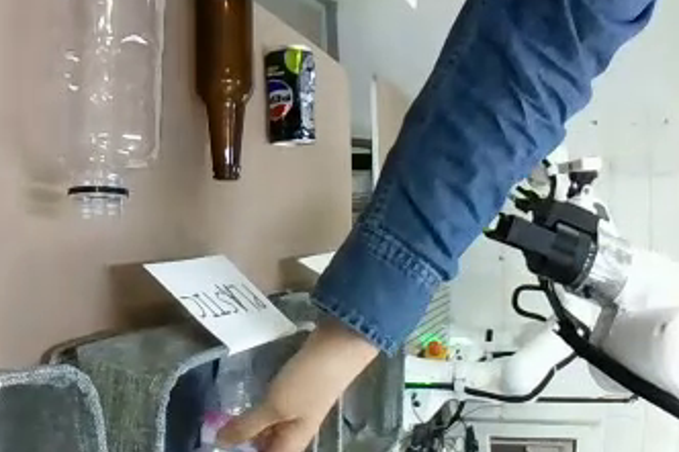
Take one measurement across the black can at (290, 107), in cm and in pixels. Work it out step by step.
Real size ≈ 11.3 cm
Edges: (290, 48), (290, 146)
Apparent size = 146 - 48 = 98 px
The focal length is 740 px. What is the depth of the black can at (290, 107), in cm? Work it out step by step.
Depth = focal length · real size / apparent size = 740 · 11.3 / 98 = 85.3 cm
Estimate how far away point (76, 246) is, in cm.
53.1
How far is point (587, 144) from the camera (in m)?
3.37
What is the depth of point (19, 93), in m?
0.47
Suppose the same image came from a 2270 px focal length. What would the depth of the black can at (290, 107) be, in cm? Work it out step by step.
Depth = focal length · real size / apparent size = 2270 · 11.3 / 98 = 261.7 cm
